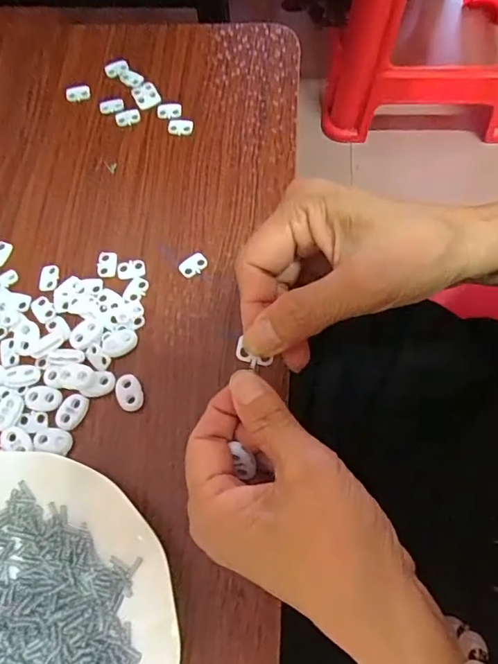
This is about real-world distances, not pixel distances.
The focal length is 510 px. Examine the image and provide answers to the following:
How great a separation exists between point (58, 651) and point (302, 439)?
0.171 metres

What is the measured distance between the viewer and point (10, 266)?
1.166 feet

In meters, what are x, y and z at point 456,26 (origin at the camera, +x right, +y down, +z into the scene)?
(0.499, -0.737, 1.236)

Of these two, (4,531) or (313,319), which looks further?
(4,531)

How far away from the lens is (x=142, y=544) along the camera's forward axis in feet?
0.875

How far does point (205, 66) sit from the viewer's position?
41.2 centimetres

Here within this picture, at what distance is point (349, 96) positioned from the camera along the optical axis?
1160 millimetres

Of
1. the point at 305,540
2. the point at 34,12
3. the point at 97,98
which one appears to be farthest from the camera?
the point at 34,12

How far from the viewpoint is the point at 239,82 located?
0.409 metres

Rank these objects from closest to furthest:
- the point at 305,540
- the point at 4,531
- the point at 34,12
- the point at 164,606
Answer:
1. the point at 305,540
2. the point at 164,606
3. the point at 4,531
4. the point at 34,12

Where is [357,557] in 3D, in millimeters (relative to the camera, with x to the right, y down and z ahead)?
(39, 82, 186)

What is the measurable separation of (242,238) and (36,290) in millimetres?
144

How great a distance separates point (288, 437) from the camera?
21.3 cm

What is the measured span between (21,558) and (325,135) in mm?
943

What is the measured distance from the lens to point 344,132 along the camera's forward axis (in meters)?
1.021

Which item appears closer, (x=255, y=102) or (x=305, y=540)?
(x=305, y=540)

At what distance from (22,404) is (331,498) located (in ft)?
0.672

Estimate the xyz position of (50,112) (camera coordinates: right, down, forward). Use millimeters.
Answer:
(-157, -173, 404)

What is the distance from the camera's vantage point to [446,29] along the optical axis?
48.84 inches

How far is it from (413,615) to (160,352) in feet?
0.673

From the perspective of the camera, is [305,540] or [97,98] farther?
[97,98]

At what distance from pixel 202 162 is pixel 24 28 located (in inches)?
10.79

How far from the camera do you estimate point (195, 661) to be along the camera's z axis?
0.865 ft
